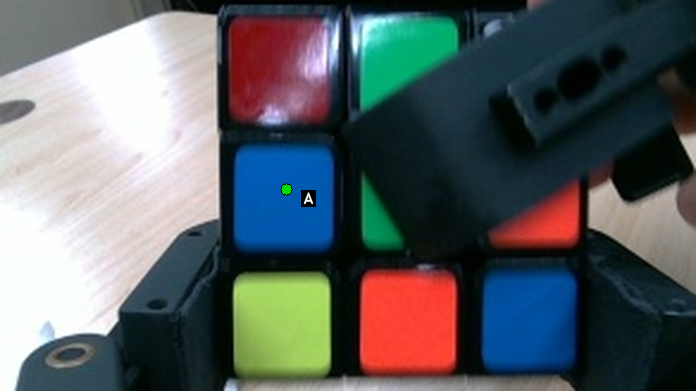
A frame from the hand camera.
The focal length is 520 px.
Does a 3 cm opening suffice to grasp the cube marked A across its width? Yes
